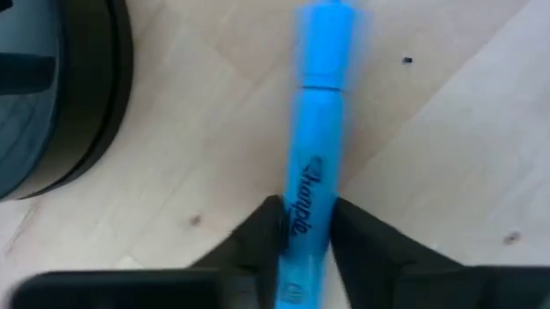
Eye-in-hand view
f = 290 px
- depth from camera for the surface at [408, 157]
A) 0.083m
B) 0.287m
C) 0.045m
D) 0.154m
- A
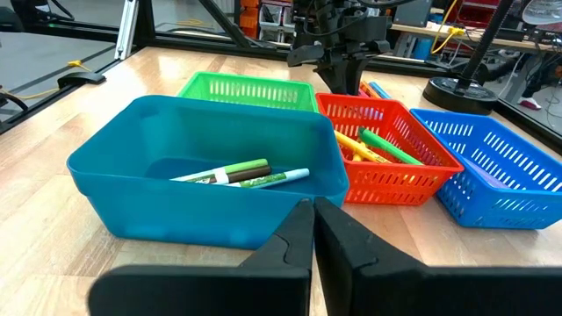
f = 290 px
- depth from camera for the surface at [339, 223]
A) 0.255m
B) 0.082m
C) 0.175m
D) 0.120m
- B
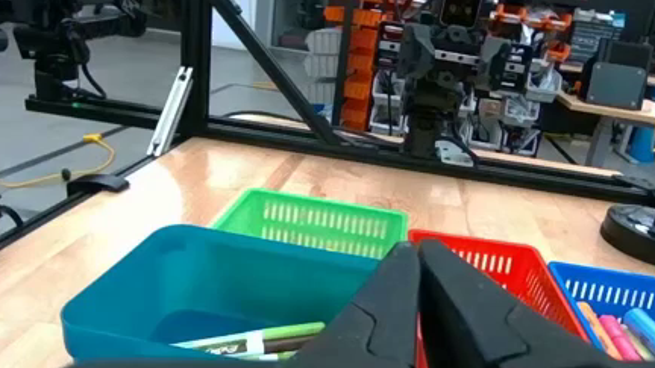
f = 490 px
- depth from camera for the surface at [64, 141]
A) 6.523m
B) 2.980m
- B
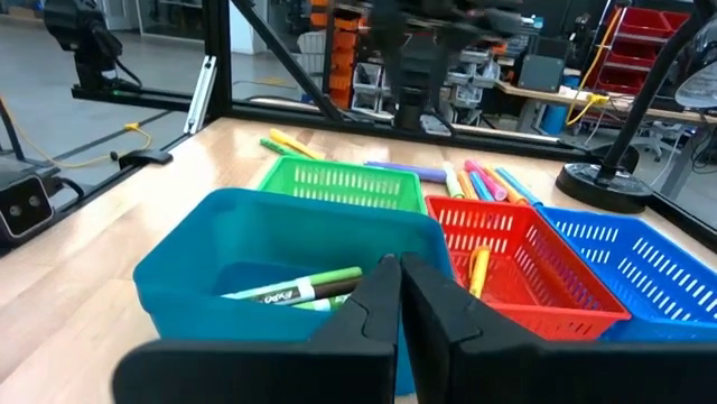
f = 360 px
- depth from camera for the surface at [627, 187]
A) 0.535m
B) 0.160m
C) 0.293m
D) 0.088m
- A
